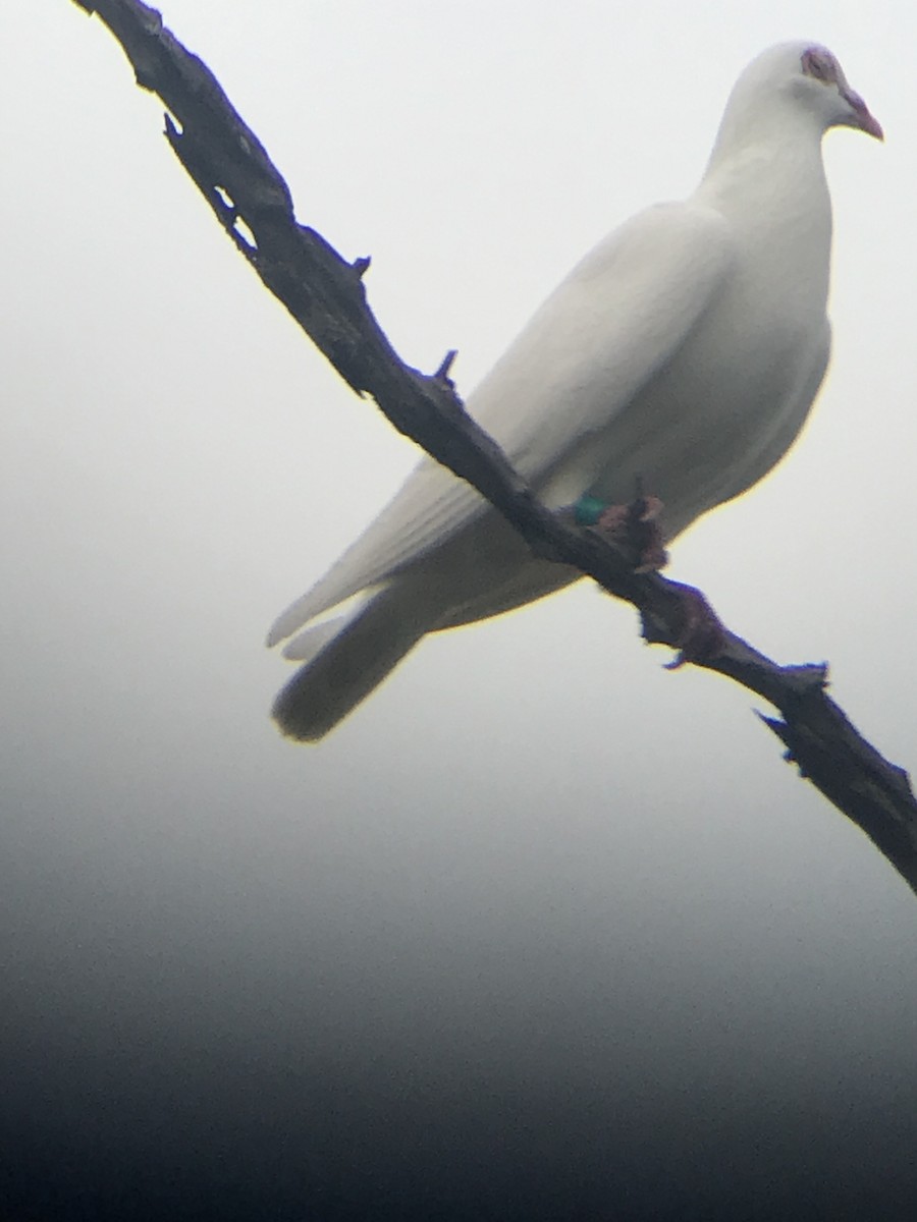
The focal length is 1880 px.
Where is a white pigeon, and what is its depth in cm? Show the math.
Pixel: (615, 389)
Edge pixels: (292, 735), (869, 115)
Span in the image = sqrt((869 - 292)^2 + (735 - 115)^2) = 847 px
Real span ≈ 31.0 cm
Depth = focal length * real span / span in the image = 1880 * 31.0 / 847 = 68.8 cm
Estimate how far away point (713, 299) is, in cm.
67.5
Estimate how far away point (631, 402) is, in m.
0.67
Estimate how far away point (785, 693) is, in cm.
65.4
